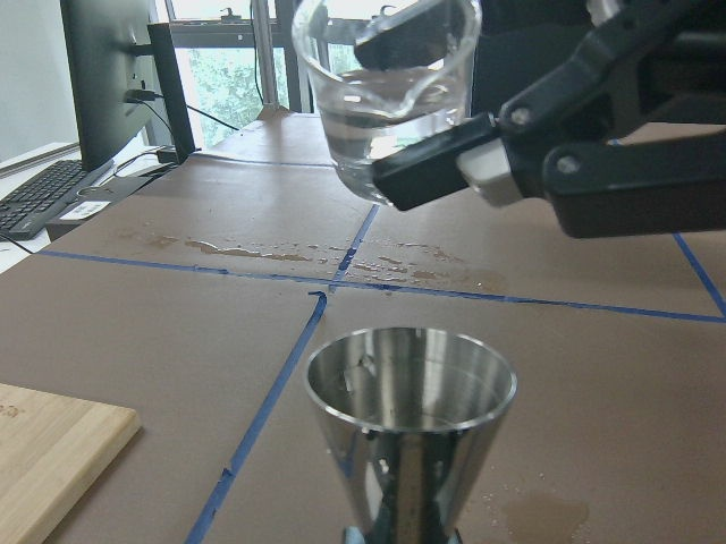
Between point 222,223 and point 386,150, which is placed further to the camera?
point 222,223

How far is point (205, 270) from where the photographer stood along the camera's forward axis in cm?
62.6

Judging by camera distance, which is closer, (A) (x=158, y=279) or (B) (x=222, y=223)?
(A) (x=158, y=279)

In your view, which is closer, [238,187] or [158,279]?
[158,279]

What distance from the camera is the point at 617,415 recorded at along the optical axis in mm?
404

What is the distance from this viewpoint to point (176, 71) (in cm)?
103.4

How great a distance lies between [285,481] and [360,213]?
468 millimetres

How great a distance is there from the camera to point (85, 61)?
0.801 meters

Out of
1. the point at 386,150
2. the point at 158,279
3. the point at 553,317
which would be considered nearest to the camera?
the point at 386,150

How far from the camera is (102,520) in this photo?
33.6 centimetres

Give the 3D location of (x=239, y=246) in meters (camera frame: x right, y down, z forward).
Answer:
(-0.160, -0.037, 0.681)

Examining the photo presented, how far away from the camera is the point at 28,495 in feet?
1.088

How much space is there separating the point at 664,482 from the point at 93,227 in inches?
28.75

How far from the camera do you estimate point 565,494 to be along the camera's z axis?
34.4 centimetres

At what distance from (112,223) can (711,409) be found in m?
0.738

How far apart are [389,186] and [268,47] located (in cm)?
121.0

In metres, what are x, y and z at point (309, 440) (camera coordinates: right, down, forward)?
(-0.040, 0.123, 0.391)

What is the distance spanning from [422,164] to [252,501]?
0.909 feet

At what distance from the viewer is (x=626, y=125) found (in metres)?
0.143

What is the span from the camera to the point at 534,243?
26.15 inches

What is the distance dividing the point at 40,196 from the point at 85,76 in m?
0.407

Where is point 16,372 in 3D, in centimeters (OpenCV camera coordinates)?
(-30.9, 8.7, 46.7)

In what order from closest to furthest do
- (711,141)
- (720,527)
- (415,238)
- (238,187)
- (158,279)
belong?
(711,141) < (720,527) < (158,279) < (415,238) < (238,187)
